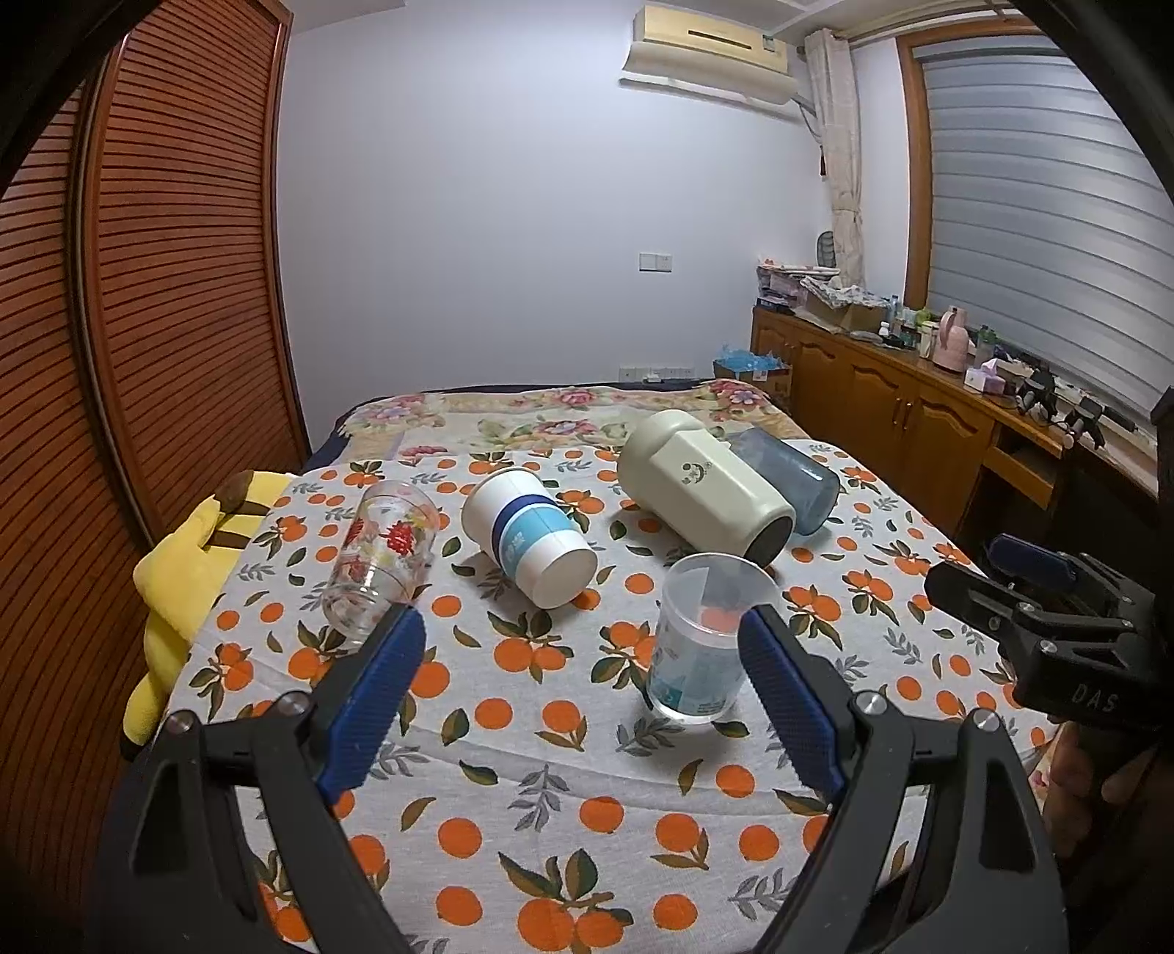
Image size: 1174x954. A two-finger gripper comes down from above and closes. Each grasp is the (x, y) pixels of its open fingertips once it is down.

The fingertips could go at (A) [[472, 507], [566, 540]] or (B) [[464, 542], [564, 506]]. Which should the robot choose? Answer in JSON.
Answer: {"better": "B", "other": "slips"}

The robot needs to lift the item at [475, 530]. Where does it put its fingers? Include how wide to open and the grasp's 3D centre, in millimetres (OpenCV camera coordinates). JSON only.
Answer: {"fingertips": [[464, 554], [579, 517]], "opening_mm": 89, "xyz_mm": [-41, 32, 308]}

